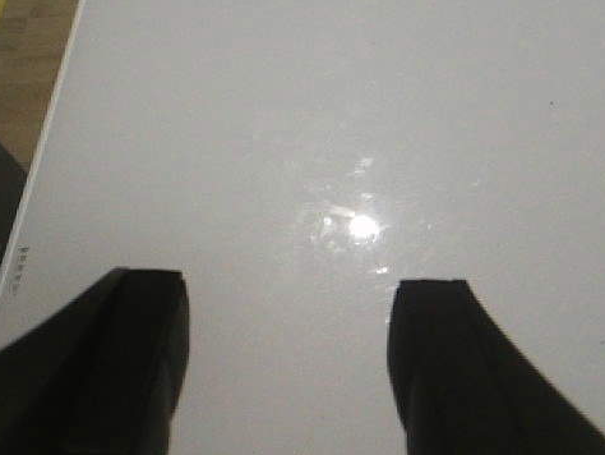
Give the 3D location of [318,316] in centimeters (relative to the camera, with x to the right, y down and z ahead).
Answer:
(1.2, 6.7, 48.1)

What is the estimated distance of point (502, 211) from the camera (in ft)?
1.622

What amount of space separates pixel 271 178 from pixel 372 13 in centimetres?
20.7

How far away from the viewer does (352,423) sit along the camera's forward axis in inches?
17.46

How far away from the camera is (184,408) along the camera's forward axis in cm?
46.6

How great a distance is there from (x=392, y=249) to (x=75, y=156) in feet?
1.014

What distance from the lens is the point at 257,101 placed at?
583 mm

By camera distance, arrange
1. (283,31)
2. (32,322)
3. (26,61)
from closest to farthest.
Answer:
(32,322)
(283,31)
(26,61)

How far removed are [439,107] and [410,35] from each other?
91 mm

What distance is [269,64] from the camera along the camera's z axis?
60.1 centimetres

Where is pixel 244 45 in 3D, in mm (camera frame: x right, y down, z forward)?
(-59, -183, 617)

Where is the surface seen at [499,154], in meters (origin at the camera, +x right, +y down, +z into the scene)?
(0.163, -0.061, 0.517)

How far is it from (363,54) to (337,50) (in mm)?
26

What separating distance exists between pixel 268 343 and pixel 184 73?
289mm

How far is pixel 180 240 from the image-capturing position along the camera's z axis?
20.80 inches

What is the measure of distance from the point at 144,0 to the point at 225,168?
0.247 m

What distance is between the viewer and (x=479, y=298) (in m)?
0.460

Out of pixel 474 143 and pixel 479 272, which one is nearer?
pixel 479 272

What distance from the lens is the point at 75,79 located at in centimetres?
62.9

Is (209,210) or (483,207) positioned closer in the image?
(483,207)

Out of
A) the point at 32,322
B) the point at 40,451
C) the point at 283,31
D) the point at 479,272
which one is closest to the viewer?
the point at 40,451

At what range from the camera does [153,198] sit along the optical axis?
55.1cm

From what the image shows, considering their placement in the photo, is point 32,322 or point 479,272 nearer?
point 479,272
